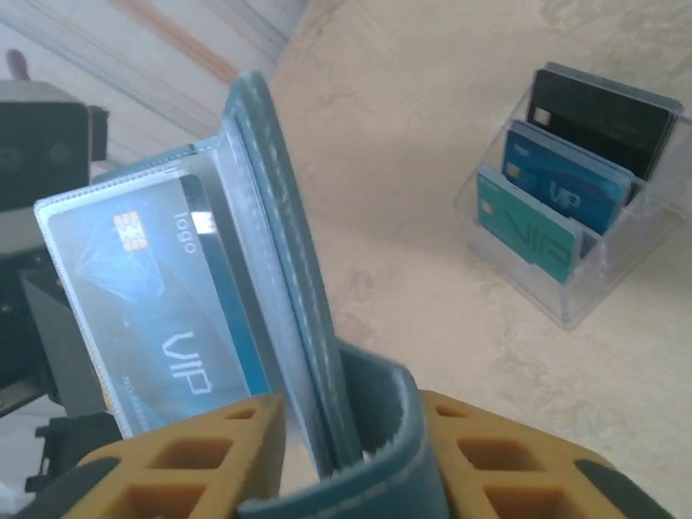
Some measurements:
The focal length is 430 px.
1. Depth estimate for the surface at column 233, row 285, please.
11.2 cm
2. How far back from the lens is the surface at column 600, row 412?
24.2 cm
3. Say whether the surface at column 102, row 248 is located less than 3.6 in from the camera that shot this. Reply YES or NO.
NO
